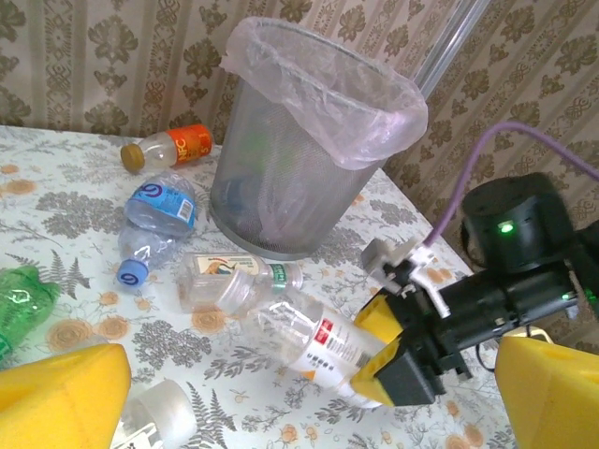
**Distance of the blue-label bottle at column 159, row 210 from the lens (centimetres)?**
49.1 centimetres.

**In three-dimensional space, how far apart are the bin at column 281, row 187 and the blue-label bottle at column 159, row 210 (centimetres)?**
16.8 centimetres.

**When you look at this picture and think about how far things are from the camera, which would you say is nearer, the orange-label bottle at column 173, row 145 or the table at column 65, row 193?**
The table.

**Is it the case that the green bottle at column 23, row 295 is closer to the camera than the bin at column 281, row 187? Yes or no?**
Yes.

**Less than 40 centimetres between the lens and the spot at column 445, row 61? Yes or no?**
No.

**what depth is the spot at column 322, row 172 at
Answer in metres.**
0.461 metres.

